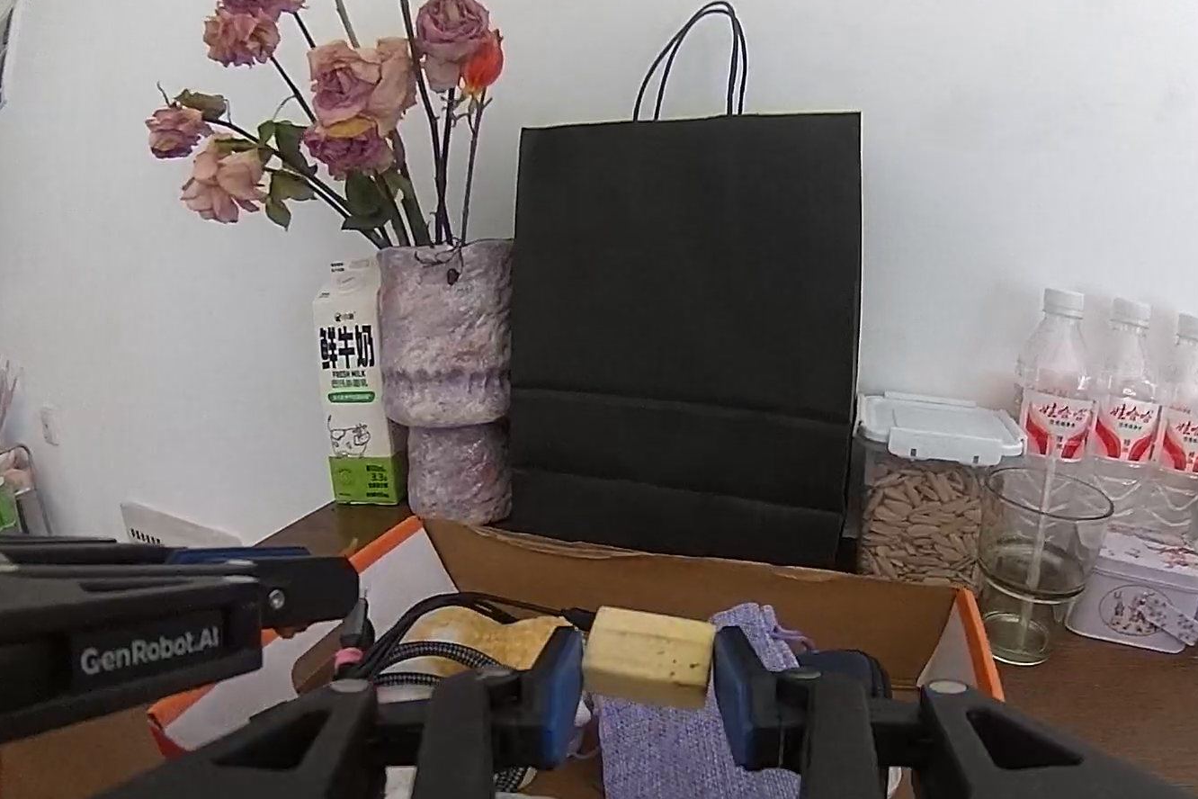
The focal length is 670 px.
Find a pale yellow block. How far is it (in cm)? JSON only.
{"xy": [639, 657], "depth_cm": 13.3}
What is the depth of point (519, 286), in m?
0.472
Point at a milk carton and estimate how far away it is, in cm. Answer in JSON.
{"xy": [369, 445], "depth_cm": 58.7}
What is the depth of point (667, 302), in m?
0.440
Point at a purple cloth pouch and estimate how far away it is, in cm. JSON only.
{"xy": [669, 770], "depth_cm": 23.8}
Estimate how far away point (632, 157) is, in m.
0.421
